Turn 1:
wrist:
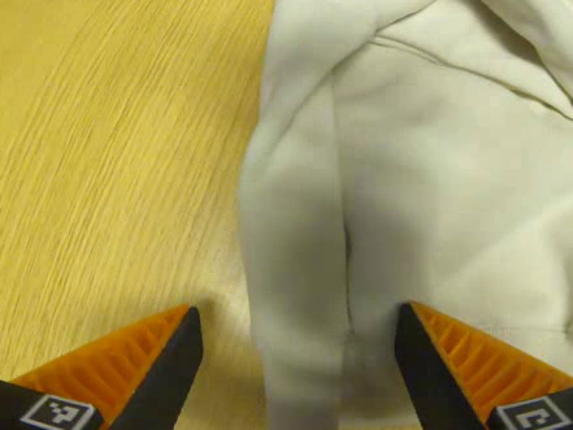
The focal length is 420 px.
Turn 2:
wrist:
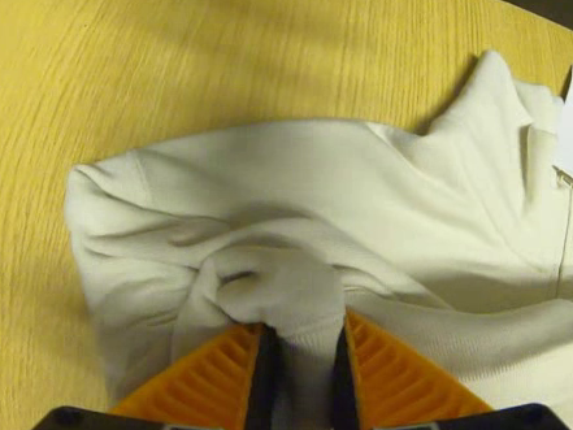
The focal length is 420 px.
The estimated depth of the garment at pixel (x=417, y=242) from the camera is 0.16 metres.
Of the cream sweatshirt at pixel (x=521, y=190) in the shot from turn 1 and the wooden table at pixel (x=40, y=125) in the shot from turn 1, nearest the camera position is the cream sweatshirt.
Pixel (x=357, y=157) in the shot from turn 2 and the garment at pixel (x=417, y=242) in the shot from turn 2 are 0.05 metres apart.
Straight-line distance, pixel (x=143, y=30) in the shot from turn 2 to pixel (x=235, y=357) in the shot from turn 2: 0.16 metres.
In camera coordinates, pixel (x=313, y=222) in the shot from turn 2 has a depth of 0.15 metres.
